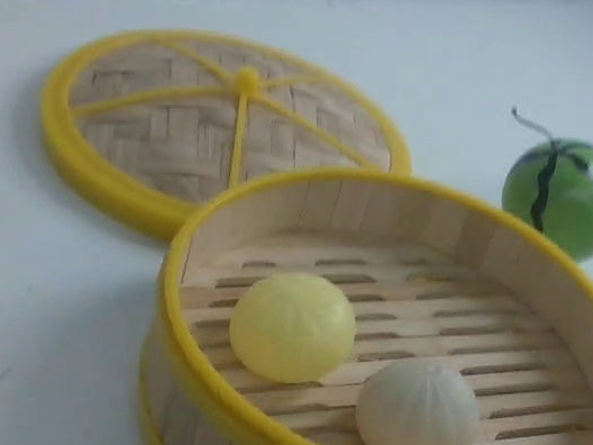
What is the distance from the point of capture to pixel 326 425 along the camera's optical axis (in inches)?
17.30

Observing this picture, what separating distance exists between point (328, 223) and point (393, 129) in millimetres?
155

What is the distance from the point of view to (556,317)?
52.5 centimetres

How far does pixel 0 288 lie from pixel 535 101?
0.483 meters

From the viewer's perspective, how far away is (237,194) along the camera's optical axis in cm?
49.6

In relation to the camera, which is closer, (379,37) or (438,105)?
(438,105)

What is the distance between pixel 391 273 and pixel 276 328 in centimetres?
11.6

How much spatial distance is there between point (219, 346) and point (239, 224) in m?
0.073

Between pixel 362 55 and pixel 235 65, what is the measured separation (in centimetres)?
17.5

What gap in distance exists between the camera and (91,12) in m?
0.754

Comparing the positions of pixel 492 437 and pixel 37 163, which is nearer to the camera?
pixel 492 437

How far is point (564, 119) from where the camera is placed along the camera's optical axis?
814 mm

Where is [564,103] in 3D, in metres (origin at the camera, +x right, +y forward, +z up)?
(0.225, 0.838, 0.101)

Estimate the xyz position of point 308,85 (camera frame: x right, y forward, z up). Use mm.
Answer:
(8, 679, 90)

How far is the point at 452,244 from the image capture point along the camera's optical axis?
1.818ft

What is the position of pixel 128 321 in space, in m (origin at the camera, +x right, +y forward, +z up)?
(-0.080, 0.504, -0.048)

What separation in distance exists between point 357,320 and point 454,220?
0.089 m

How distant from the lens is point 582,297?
506 mm

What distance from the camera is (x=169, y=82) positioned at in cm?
63.2

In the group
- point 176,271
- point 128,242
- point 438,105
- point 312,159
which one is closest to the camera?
point 176,271

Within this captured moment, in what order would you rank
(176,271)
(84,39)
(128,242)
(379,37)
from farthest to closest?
(379,37) > (84,39) > (128,242) > (176,271)

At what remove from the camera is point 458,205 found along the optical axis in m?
0.542
